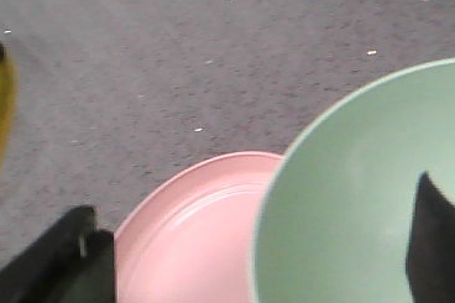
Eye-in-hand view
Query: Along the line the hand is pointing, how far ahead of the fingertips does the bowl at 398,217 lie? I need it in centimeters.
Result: 21.6 centimeters
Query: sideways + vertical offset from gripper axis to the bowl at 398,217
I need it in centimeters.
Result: Right 8.8 centimeters, down 13.5 centimeters
